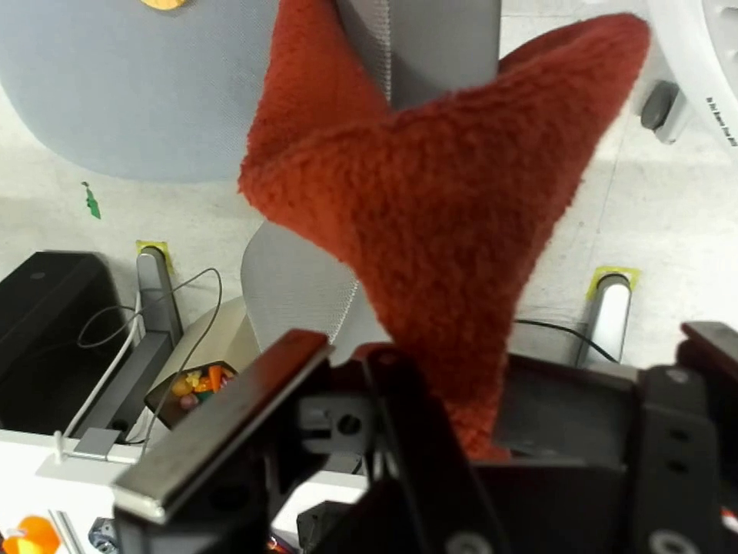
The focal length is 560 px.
Q: Give the depth of the spot at x=16, y=241 relative to the camera.
A: 143.0 cm
Q: What is the distance between the camera and the spot at x=641, y=466?
A: 8.5 cm
Q: distance camera the spot at x=153, y=216
A: 134.2 cm
Q: How far away does the spot at x=161, y=420 sit from the point where this was shot?
A: 132.2 cm
Q: What's the camera's distance to the spot at x=157, y=474?
A: 8.8 cm
Q: Is the distance from the camera to the spot at x=88, y=86 greater than the distance to the spot at x=481, y=464? True or false?
A: true
